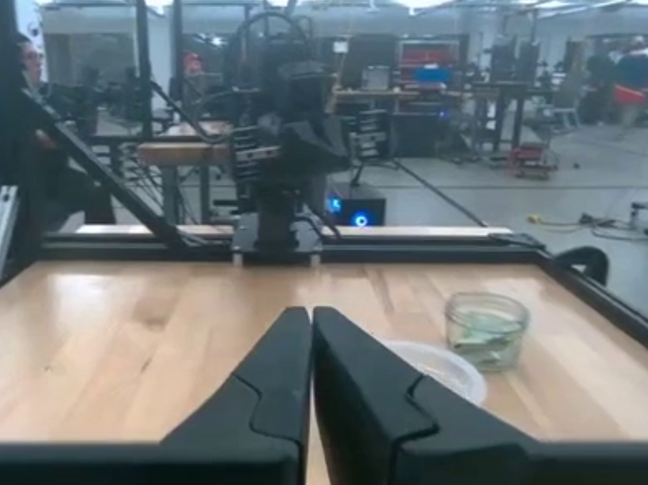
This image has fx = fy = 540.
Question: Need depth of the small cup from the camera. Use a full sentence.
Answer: The distance from the camera to the small cup comes out to 19 inches.

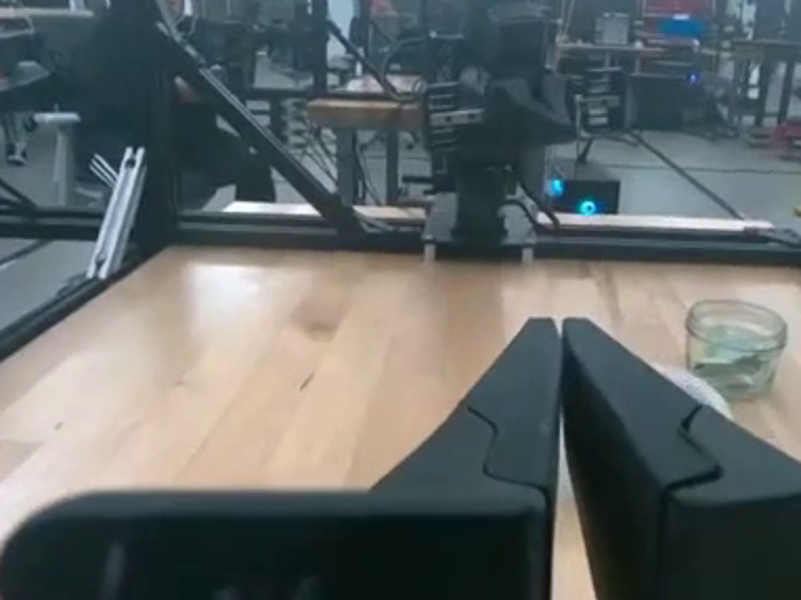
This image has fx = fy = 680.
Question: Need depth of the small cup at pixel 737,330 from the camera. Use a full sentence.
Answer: The distance from the camera to the small cup at pixel 737,330 comes out to 19 inches.

